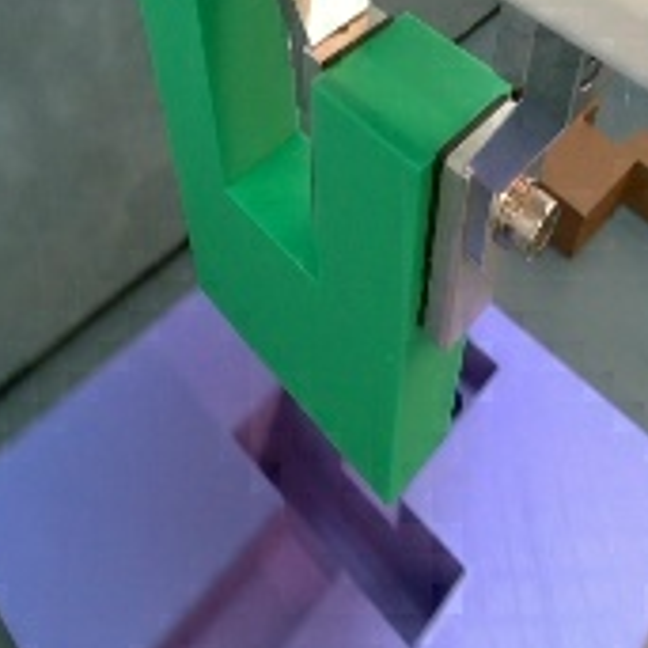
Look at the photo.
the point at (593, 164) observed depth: 0.402 m
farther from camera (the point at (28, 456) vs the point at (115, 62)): the point at (115, 62)
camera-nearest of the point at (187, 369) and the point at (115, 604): the point at (115, 604)
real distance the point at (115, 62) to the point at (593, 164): 0.313 m
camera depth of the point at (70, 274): 0.352 m
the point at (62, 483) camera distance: 0.247 m
